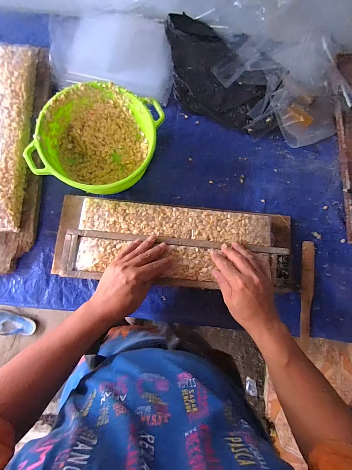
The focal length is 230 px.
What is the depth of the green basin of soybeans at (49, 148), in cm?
46.0
